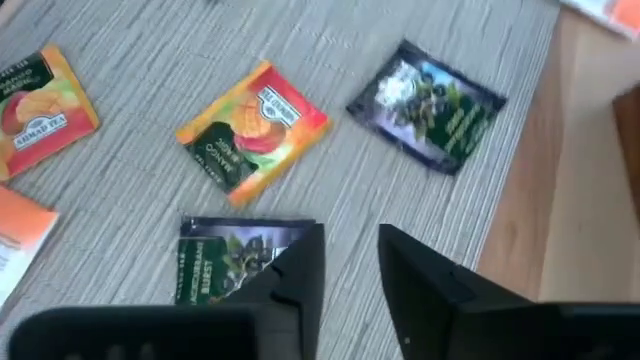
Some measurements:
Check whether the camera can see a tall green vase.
no

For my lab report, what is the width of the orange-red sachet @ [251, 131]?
2.9 inches

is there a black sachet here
yes

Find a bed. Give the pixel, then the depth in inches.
not in view

